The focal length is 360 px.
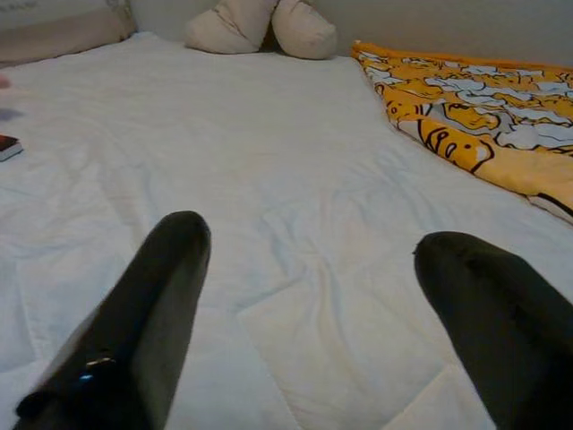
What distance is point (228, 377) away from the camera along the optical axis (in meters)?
0.241

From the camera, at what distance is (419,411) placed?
0.241m

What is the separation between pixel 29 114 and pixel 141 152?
0.232m

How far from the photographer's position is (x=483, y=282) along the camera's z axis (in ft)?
0.243

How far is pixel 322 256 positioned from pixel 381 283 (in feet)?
0.188

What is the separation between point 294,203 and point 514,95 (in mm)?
742

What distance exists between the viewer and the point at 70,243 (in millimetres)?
322

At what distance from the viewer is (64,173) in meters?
0.417

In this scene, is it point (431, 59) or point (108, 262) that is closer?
point (108, 262)

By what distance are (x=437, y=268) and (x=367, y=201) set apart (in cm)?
33.0

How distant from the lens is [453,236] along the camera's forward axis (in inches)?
3.61

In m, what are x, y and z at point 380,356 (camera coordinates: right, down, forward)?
(0.066, 0.102, 0.262)

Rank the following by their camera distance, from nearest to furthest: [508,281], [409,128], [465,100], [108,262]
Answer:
[508,281] < [108,262] < [409,128] < [465,100]

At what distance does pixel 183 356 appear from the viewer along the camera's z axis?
0.082 m

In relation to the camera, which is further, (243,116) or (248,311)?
(243,116)

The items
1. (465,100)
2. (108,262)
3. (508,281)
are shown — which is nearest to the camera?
(508,281)

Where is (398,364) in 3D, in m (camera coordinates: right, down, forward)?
(0.079, 0.107, 0.259)

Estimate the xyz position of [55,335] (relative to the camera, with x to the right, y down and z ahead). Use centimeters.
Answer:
(-16.5, 8.5, 25.5)

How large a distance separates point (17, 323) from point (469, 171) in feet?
1.716

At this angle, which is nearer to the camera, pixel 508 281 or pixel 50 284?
pixel 508 281

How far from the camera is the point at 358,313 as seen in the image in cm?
28.6

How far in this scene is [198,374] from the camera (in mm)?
240

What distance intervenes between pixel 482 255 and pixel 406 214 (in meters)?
0.333
